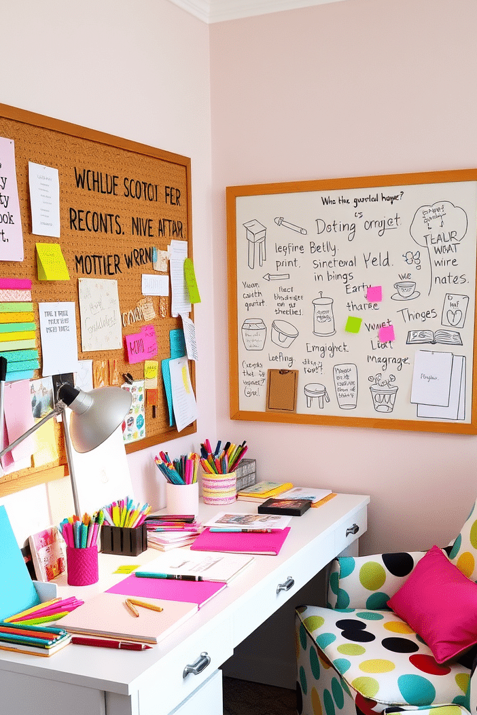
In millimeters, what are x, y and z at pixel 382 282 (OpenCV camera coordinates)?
(490, -253, 2684)

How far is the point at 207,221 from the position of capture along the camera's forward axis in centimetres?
294

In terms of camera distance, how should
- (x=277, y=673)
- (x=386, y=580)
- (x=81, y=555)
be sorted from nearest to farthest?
(x=81, y=555) → (x=386, y=580) → (x=277, y=673)

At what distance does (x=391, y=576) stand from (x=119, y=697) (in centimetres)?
124

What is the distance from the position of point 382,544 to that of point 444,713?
96 cm

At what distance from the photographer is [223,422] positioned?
3021mm

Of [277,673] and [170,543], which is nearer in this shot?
[170,543]

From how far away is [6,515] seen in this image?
69.8 inches

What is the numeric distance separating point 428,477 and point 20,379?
143cm

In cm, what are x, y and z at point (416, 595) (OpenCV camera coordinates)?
(52, 70, 226)

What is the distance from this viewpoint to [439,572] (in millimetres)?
2283

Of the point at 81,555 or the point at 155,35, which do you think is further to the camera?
the point at 155,35

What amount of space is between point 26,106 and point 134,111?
1.71 feet

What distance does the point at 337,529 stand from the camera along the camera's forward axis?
2.44 metres

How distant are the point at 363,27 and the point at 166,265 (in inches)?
40.6

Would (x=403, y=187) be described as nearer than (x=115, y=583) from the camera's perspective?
No

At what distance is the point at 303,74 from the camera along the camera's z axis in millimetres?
2778

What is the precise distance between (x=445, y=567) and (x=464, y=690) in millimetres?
417

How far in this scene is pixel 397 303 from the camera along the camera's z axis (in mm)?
2666

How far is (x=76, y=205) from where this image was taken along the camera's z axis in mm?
2217

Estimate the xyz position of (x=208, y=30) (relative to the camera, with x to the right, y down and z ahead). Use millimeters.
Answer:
(-105, -1181, 2918)

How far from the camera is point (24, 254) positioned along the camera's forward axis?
2.01 meters

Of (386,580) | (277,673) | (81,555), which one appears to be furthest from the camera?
(277,673)
